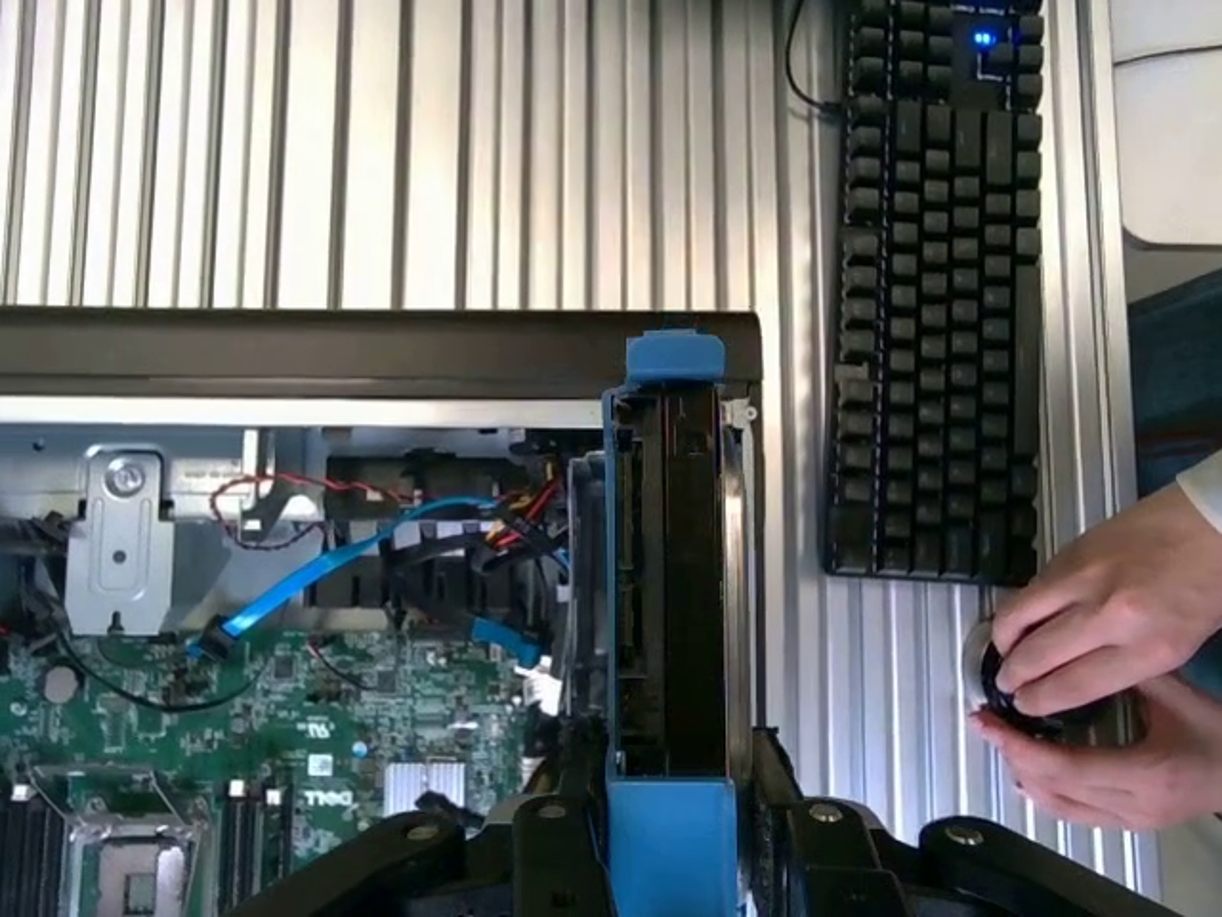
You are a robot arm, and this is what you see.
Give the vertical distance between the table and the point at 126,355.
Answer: About 172 millimetres.
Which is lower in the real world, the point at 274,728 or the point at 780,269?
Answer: The point at 780,269.
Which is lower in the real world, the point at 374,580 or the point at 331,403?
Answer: The point at 374,580.
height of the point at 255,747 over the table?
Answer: About 22 millimetres.
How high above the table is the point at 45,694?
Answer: About 27 millimetres.
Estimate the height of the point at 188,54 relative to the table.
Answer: About 0 millimetres.
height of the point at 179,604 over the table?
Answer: About 96 millimetres.
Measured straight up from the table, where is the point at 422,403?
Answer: About 172 millimetres.
